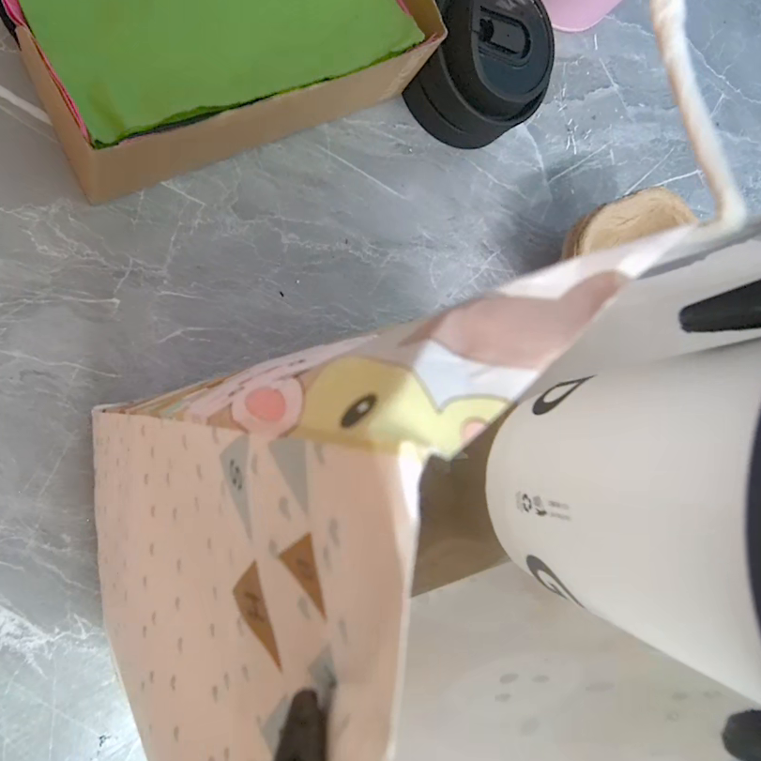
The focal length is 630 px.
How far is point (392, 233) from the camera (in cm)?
38.4
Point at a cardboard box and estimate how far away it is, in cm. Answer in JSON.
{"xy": [139, 161], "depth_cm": 30.4}
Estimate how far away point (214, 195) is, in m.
0.350
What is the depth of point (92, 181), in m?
0.303
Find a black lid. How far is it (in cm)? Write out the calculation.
Location: (477, 87)
Endpoints: (441, 46), (548, 81)
Size in the image = sqrt((548 - 441)^2 + (81 - 46)^2) = 113 px
Real size ≈ 6.9 cm
Depth = focal length * real size / size in the image = 630 * 6.9 / 113 = 38.5 cm
